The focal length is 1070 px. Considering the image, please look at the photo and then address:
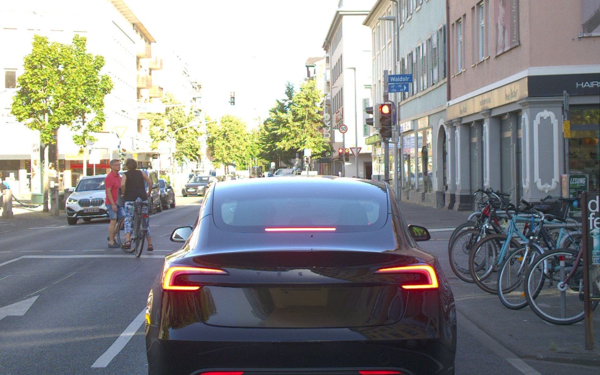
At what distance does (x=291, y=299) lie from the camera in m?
5.69

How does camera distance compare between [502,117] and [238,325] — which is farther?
[502,117]

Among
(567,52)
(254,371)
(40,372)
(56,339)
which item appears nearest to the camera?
(254,371)

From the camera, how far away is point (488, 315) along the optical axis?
35.7ft

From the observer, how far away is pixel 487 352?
8.82 meters

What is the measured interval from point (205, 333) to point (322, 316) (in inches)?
24.9

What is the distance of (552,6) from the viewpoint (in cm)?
2714

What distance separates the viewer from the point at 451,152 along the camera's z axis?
43.0m

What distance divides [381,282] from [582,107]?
887 inches

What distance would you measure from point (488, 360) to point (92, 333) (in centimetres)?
372

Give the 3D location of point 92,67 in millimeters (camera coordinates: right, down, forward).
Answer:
(-8615, -4815, 44824)

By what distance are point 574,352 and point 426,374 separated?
3.40 meters

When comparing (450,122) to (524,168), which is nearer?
(524,168)

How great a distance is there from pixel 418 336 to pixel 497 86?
27.4 metres

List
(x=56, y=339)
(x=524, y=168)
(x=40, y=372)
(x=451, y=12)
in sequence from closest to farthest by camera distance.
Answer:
(x=40, y=372)
(x=56, y=339)
(x=524, y=168)
(x=451, y=12)

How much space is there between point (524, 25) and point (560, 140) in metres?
3.59

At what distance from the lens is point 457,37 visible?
40.1 m

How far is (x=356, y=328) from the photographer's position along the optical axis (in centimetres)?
574

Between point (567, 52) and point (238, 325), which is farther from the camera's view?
point (567, 52)

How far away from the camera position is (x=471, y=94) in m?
37.0

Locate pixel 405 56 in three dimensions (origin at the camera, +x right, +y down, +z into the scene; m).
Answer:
(5.66, -6.68, 56.34)

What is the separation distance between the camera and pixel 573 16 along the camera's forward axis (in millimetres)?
26942

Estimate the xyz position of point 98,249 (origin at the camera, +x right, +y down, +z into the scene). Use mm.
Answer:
(-3879, 1268, 20788)
